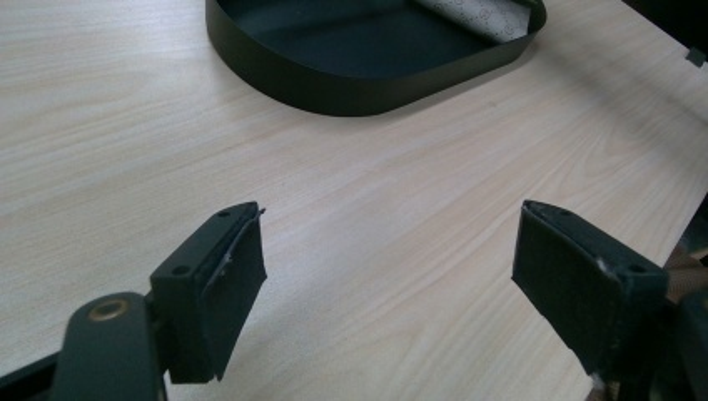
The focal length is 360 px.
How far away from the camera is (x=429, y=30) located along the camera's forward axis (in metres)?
0.292

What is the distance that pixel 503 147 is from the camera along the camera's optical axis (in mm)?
242

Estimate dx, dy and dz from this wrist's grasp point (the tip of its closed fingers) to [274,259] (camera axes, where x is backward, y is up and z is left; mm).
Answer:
(-43, -18, 44)

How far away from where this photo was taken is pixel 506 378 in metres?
0.159

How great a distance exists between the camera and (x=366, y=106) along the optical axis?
210 millimetres

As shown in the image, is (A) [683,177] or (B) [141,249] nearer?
(B) [141,249]

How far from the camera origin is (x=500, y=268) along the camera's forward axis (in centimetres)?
18.8

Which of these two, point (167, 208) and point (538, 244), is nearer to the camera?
point (538, 244)

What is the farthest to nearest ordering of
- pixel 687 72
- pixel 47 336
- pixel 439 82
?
pixel 687 72 → pixel 439 82 → pixel 47 336

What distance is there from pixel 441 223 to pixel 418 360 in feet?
0.235

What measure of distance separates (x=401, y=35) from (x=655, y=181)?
0.735 ft

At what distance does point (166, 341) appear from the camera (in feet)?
0.212

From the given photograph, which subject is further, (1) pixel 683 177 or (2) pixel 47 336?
(1) pixel 683 177

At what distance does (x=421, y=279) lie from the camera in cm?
17.2

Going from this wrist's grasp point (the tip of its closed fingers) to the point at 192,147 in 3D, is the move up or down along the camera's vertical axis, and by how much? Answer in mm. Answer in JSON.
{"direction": "up", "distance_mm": 33}

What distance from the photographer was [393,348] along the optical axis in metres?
0.151

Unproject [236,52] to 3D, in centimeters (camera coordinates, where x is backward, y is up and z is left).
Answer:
(-19.5, 8.0, 6.4)

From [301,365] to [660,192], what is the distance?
290 mm

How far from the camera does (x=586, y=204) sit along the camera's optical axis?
9.29 inches

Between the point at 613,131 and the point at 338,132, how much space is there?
0.241 m

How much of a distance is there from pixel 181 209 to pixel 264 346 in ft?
0.224

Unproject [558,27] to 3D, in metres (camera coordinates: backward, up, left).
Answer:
(-0.373, 0.180, -0.212)

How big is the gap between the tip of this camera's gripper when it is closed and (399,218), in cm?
7.5

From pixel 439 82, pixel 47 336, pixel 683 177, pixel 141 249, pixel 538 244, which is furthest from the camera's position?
pixel 683 177

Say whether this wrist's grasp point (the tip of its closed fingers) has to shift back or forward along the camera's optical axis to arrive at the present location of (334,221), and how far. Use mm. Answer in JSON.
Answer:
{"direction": "forward", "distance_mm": 61}

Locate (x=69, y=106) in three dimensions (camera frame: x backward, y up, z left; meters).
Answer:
(-0.165, 0.044, 0.131)
